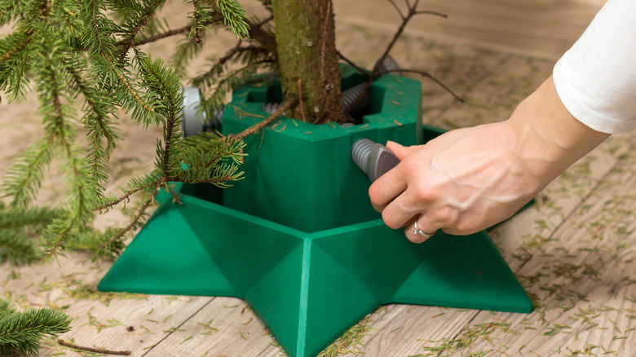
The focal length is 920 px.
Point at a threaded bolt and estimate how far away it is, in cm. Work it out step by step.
Location: (373, 158)
Endpoints: (351, 146), (392, 168)
Size in pixels = √((392 - 351)² + (168 - 146)²) = 47 px
Actual size ≈ 4.2 cm
Distance = focal length × actual size / size in pixels = 920 × 4.2 / 47 = 82.2 cm
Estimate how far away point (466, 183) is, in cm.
77.3
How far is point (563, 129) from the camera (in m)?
0.726
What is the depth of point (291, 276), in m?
0.859
